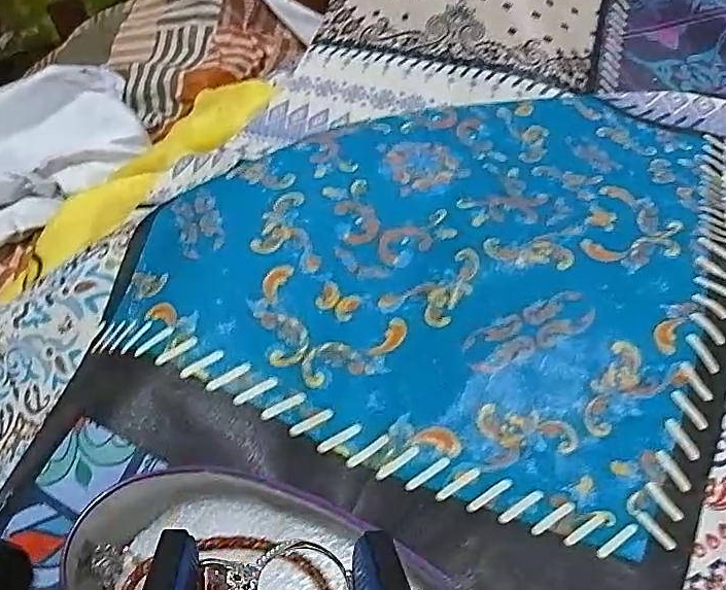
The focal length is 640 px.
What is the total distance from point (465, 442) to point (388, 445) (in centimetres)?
2.4

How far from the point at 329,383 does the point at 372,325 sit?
2.7cm

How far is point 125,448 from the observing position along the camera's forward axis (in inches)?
7.32

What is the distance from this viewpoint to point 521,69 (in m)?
0.424

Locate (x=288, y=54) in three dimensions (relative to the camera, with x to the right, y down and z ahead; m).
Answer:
(-0.094, -0.343, 0.853)

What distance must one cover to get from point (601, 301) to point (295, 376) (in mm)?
105

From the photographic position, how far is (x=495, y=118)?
0.296m

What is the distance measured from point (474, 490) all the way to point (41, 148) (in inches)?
26.93

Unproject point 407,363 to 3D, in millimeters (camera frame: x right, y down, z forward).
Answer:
(14, 22, 207)

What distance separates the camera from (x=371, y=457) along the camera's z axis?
18.8 centimetres

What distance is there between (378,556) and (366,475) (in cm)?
8.0

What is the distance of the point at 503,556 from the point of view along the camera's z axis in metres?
0.162

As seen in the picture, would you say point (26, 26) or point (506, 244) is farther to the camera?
point (26, 26)

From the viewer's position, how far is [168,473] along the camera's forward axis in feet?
0.515

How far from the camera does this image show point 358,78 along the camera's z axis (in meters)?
0.463

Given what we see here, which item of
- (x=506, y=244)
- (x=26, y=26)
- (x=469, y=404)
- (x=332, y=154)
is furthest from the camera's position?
(x=26, y=26)

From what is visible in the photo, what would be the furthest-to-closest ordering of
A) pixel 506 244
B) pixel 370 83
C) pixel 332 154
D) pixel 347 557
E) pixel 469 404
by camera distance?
pixel 370 83 → pixel 332 154 → pixel 506 244 → pixel 469 404 → pixel 347 557

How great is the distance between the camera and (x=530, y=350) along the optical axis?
198mm

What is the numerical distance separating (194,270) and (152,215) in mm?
46

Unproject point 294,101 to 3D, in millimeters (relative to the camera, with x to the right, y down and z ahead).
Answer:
(-48, -148, 468)

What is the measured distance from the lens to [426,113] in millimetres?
289

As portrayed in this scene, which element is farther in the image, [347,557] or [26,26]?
[26,26]
